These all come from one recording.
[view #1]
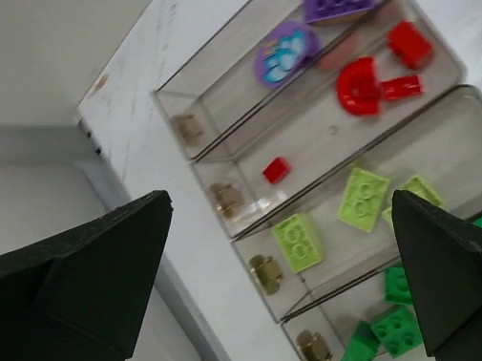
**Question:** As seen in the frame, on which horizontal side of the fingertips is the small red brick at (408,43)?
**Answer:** right

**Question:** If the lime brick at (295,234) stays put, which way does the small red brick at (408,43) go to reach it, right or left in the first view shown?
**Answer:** left

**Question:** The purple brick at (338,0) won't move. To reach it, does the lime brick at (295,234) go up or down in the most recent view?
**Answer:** up

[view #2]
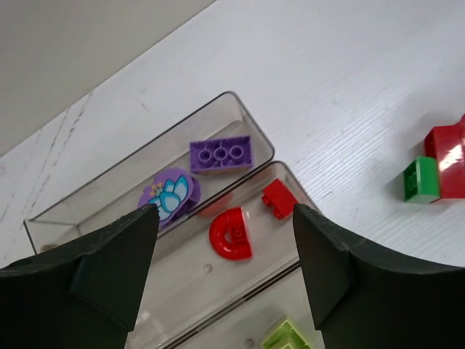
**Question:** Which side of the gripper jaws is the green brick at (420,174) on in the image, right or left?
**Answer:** right

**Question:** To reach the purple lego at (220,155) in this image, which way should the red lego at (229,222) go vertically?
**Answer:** up

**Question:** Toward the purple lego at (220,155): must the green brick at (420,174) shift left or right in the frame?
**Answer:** left

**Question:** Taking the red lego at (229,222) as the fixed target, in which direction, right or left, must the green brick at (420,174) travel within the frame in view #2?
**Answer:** left

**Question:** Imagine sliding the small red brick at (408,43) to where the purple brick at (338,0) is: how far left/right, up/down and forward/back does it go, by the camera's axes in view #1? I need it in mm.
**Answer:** left by 48, then up by 49, then forward by 38

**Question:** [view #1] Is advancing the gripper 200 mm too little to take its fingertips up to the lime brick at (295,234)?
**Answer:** No

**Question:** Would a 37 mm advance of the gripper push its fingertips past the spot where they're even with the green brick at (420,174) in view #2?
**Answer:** No

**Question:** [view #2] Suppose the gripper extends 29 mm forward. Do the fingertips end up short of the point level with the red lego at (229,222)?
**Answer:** Yes

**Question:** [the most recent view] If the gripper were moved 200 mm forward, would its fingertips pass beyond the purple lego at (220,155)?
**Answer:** Yes

